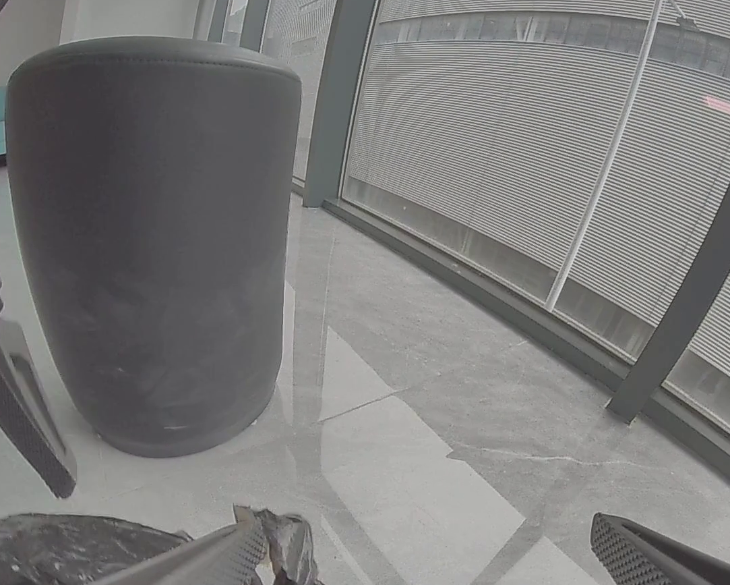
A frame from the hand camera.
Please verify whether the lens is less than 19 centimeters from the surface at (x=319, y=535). No
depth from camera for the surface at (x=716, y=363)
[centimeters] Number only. 49.9
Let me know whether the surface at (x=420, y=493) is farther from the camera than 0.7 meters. No
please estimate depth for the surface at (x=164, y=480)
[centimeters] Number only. 37.2
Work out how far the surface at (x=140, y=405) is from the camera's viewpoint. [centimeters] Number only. 34.6
